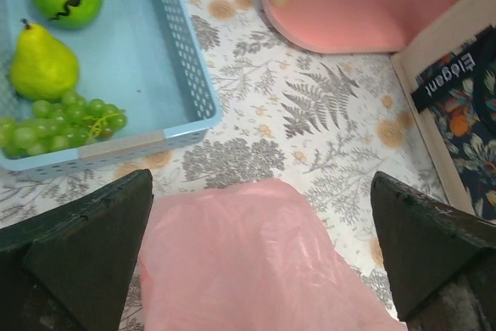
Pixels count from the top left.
Question: In a top-bottom mirrored copy of this photo, which side shows the pear, right or left?
Answer: left

Question: Placing a thin print of this photo face down on a lightbox and looking down through the paper, which side would the pear appear on: right or left?
Answer: right

Question: If the blue basket near (143, 69) were slid sideways to the farther side edge of the photo, which edge would it reach, right or left?
Answer: right

